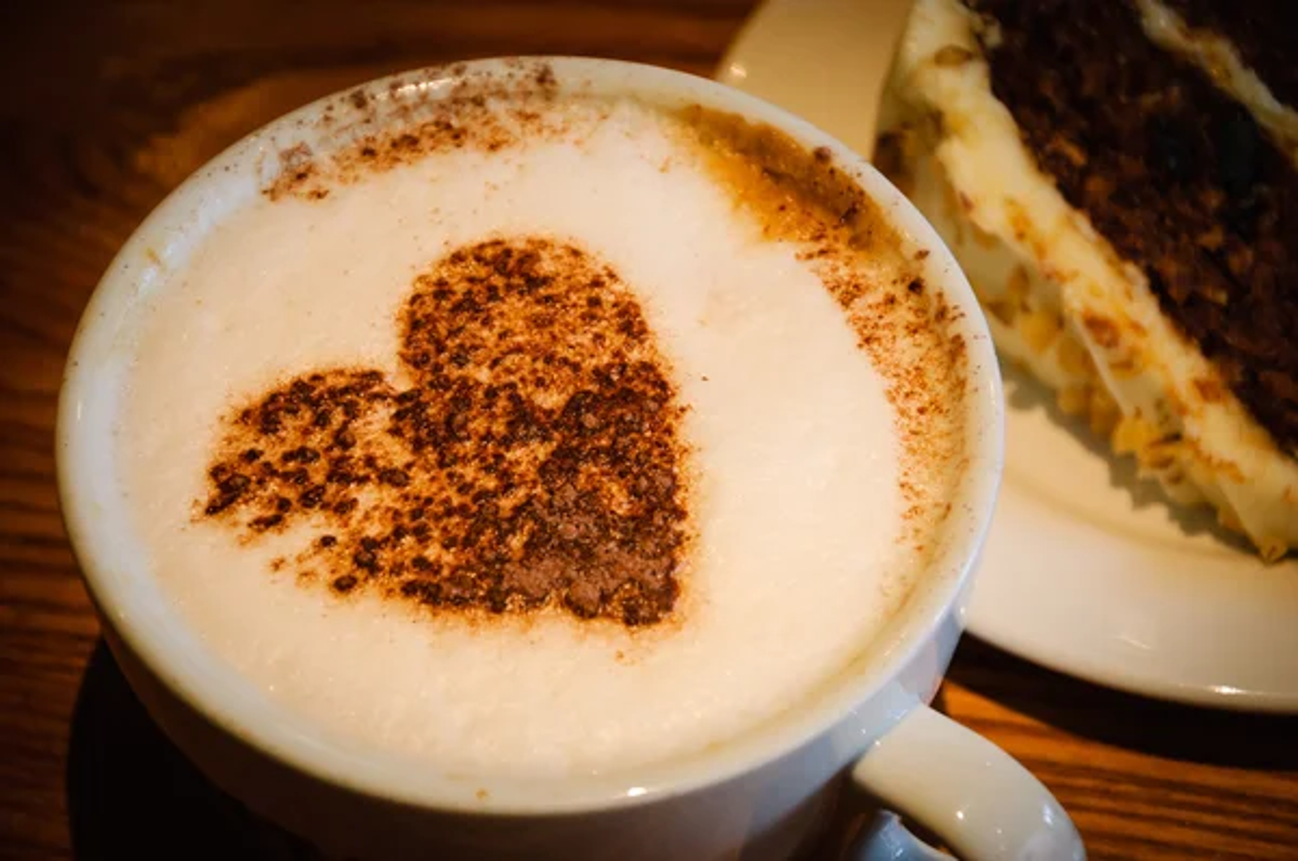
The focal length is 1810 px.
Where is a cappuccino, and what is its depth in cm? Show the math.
Pixel: (539, 420)
Endpoints: (117, 427), (961, 420)
Apparent span = √((961 − 117)² + (427 − 420)²) = 844 px
Real span ≈ 9.7 cm
Depth = focal length × real span / apparent span = 1810 × 9.7 / 844 = 20.8 cm
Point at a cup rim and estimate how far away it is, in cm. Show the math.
Pixel: (576, 784)
Endpoints: (70, 524), (998, 459)
Apparent span = √((998 − 70)² + (524 − 459)²) = 930 px
Real span ≈ 9.4 cm
Depth = focal length × real span / apparent span = 1810 × 9.4 / 930 = 18.3 cm
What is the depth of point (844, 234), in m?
0.23
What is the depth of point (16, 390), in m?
0.27
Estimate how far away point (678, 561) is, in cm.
19.6
